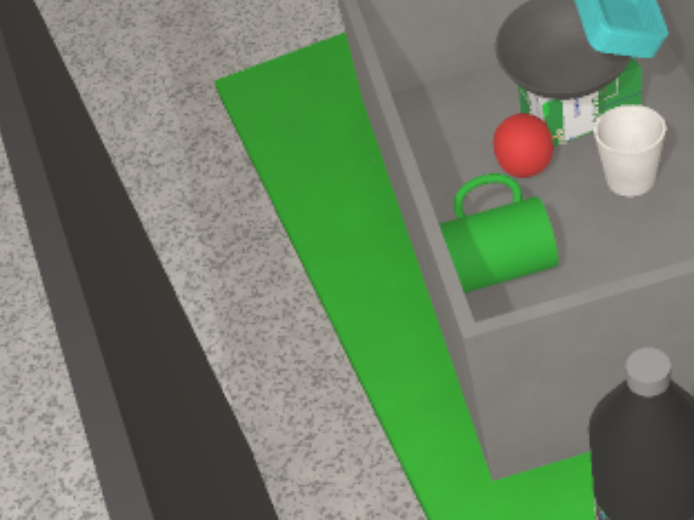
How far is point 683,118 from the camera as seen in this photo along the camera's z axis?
138.8cm

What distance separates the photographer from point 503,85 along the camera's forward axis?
4.886ft

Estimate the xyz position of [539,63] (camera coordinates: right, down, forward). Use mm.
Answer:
(223, -228, 1379)

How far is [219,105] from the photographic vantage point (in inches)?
111.79

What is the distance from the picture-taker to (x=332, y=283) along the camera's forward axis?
1.327 m

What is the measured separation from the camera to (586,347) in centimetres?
99.8

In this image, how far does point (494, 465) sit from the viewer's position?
1.097 metres

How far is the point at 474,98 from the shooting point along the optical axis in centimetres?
148.3

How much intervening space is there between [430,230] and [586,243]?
307 millimetres

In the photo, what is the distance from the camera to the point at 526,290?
1261 mm

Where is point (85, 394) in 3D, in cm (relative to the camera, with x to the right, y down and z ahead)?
(-13.9, 7.2, 65.3)

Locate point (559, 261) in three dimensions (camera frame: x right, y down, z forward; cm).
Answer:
(23.0, 0.1, 127.9)

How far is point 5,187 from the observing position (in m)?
2.786
